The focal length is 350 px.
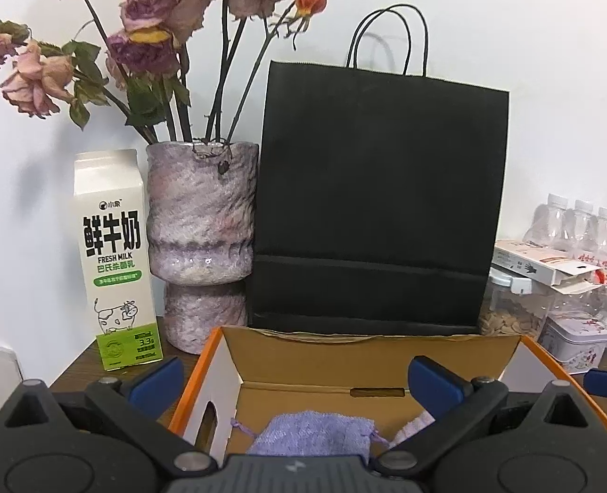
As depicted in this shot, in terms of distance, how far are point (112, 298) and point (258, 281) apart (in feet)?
0.505

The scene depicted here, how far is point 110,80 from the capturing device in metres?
0.332

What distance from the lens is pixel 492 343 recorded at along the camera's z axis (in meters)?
0.324

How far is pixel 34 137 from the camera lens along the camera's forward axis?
432 millimetres

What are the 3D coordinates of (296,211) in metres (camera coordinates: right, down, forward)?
(-0.007, -0.034, 0.345)

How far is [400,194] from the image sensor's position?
336 mm

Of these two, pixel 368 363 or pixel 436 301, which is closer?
pixel 368 363

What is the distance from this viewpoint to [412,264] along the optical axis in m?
0.351

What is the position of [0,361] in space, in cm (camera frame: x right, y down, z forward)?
(-67.9, 24.1, 53.7)

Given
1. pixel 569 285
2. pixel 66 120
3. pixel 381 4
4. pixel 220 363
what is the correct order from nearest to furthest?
pixel 220 363 → pixel 569 285 → pixel 381 4 → pixel 66 120

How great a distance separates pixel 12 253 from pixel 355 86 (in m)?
0.625

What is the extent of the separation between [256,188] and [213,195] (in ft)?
0.161

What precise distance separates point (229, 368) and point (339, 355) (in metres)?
0.105

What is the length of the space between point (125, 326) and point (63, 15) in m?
0.513

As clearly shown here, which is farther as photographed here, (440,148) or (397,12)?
(397,12)

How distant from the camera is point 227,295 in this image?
1.245 ft

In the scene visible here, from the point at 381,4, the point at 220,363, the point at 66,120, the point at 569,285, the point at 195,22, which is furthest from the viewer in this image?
the point at 66,120

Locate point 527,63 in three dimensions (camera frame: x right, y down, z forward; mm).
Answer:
(325, -273, 386)

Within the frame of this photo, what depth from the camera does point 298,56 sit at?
40.4 cm

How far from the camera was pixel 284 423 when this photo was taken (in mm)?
263

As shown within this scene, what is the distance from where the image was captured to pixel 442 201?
0.332 meters

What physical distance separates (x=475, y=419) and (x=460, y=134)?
309mm

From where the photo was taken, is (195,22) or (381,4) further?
(381,4)
